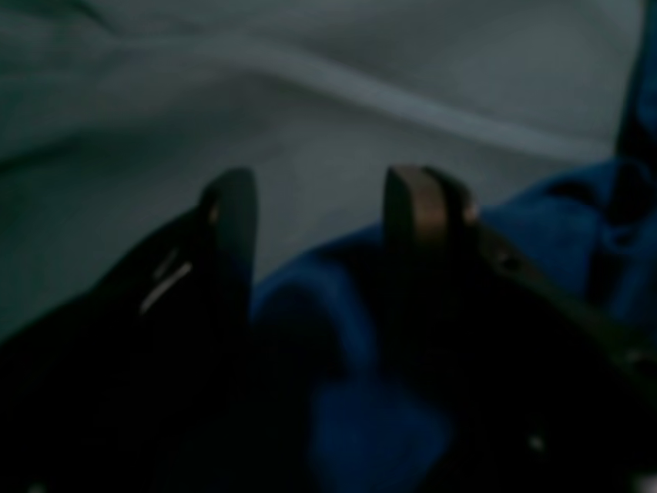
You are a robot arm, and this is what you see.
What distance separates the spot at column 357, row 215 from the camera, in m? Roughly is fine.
0.14 metres

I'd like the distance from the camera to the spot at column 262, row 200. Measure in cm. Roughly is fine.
13 centimetres

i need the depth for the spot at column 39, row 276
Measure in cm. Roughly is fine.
11 centimetres

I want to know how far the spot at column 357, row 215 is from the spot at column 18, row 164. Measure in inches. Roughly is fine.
4 inches

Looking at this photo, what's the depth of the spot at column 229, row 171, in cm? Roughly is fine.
13 centimetres

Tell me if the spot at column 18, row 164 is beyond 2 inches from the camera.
Yes

